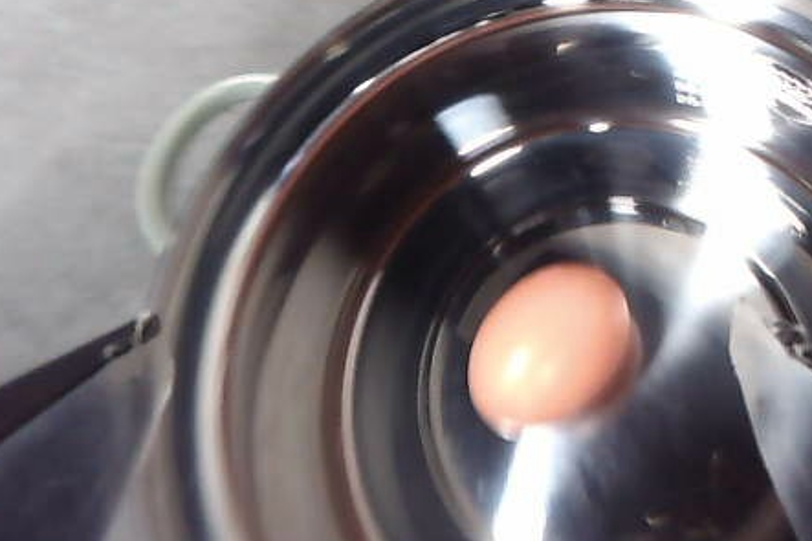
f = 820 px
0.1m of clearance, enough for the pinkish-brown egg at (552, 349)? yes
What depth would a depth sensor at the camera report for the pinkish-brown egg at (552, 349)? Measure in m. 0.254
